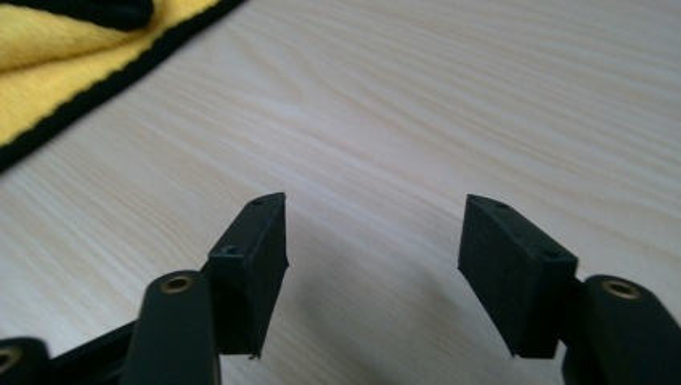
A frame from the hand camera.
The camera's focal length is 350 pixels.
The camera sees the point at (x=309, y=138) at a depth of 15 cm.
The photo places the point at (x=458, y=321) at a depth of 11 cm.
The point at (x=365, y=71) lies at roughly 17 cm from the camera.
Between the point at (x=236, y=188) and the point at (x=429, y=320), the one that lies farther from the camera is the point at (x=236, y=188).
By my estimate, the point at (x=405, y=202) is 13 cm from the camera.
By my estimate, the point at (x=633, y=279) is 12 cm from the camera.
